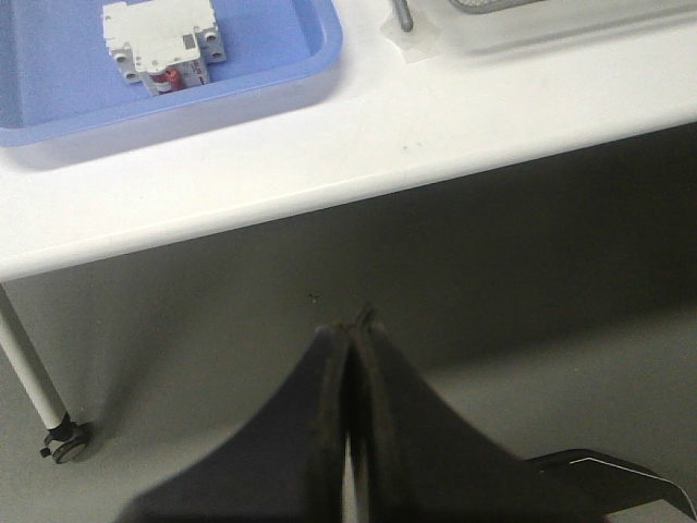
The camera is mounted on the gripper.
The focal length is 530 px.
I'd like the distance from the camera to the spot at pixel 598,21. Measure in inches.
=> 15.8 in
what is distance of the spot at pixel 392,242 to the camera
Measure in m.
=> 1.019 m
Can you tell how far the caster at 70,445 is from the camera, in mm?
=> 956 mm
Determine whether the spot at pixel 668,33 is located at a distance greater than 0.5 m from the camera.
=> No
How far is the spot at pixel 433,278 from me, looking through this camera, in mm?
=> 1056 mm
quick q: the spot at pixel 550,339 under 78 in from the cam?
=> Yes
